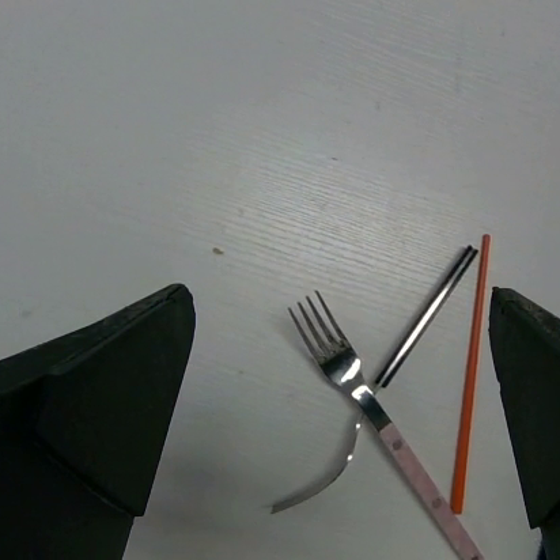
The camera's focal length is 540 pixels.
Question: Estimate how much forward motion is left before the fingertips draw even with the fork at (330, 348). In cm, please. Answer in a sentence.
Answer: The gripper's remaining advance to be level with the fork at (330, 348) is 8.3 centimetres.

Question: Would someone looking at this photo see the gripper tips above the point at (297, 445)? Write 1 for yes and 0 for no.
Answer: 1.

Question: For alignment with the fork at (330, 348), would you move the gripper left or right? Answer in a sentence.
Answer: With the gripper as reference, the fork at (330, 348) sits to the left.

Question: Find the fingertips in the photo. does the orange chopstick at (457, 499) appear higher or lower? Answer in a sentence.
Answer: The orange chopstick at (457, 499) is lower in the photo.

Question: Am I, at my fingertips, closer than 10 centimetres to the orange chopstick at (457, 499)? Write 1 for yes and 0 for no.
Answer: 0

